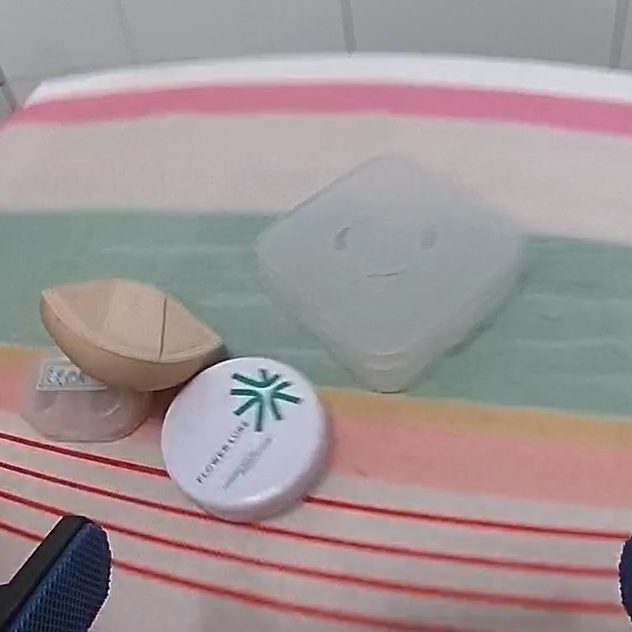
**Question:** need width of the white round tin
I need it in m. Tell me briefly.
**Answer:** That'd be about 0.056 meters.

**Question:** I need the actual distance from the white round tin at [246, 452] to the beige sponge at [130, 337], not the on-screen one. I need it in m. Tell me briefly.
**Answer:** Looks like 0.057 meters.

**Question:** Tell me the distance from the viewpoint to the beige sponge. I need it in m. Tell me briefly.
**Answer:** Maybe 0.200 meters.

